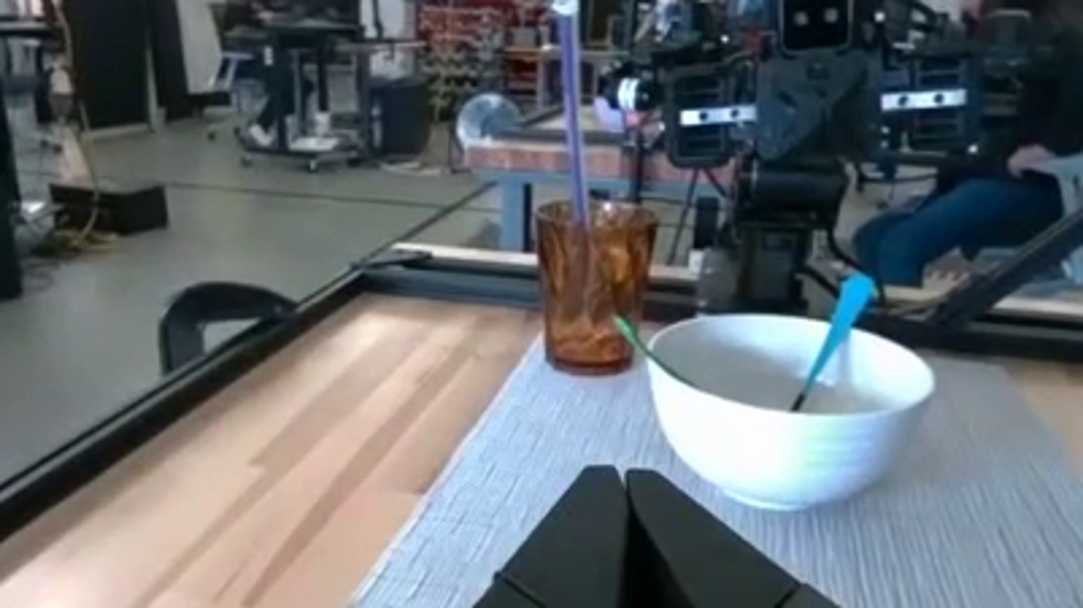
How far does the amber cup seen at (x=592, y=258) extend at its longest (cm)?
About 12.7 cm.

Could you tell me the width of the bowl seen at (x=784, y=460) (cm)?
About 13.4 cm.

